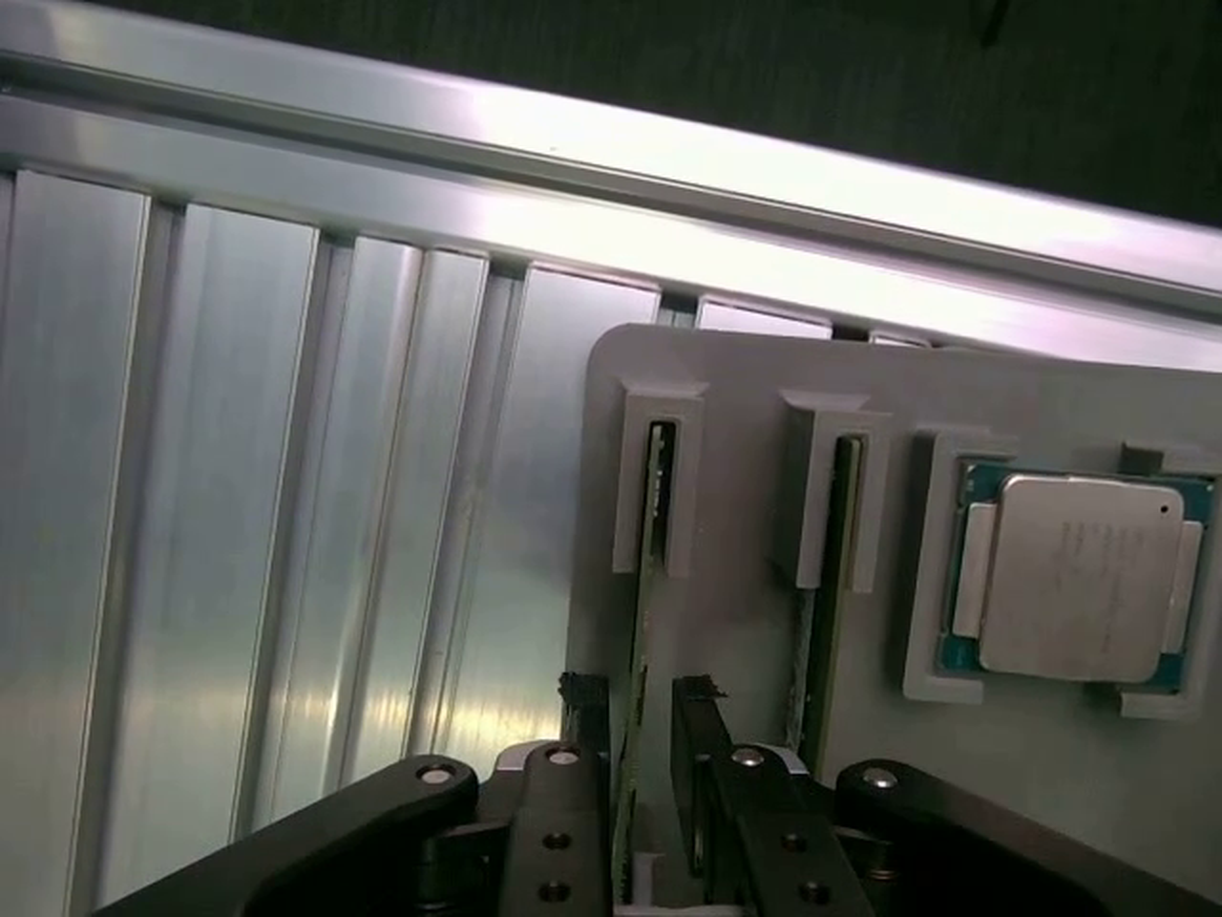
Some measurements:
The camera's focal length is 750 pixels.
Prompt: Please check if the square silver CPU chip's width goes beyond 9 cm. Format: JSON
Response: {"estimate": false}

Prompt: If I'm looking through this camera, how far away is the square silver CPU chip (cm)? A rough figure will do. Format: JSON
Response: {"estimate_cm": 15}

